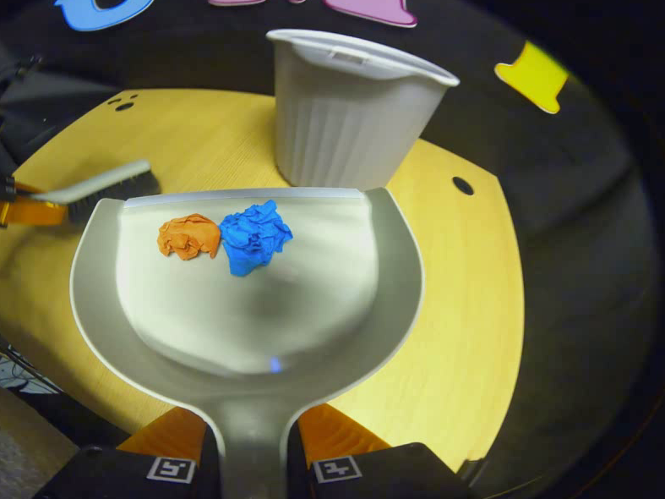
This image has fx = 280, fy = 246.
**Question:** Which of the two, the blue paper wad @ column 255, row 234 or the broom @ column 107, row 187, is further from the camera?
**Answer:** the broom

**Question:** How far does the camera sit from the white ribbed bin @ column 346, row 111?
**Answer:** 24.3 cm

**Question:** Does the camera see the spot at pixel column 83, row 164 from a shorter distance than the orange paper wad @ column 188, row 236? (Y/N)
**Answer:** N

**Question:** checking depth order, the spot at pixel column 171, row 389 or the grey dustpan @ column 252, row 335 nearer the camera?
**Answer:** the spot at pixel column 171, row 389

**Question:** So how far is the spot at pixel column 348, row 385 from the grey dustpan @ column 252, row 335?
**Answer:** 7.3 cm

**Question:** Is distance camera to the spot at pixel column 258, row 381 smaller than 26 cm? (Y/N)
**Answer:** Y

